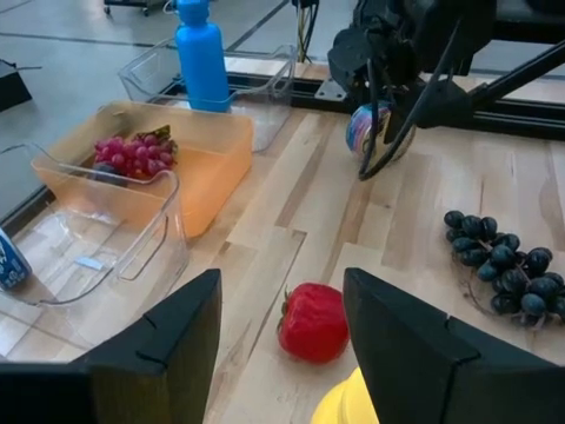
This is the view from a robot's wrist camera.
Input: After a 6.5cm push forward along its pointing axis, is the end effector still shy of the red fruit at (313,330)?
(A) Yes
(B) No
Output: (A) Yes
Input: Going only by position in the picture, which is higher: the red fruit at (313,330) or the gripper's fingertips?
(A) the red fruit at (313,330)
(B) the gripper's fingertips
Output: (B) the gripper's fingertips
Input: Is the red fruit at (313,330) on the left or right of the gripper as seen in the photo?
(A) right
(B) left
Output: (A) right
